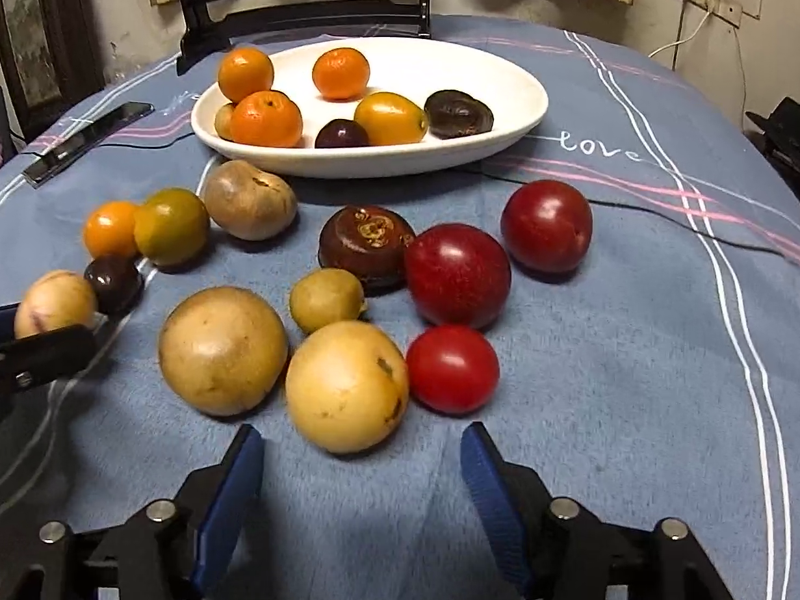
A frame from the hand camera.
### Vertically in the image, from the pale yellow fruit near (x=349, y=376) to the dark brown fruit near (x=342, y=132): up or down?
up

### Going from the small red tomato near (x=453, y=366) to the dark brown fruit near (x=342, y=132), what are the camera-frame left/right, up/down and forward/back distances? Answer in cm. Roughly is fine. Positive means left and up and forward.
[+4, +11, +7]

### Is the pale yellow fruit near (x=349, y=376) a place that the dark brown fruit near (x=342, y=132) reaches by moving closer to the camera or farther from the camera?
closer

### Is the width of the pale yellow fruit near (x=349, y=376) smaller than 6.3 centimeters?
yes

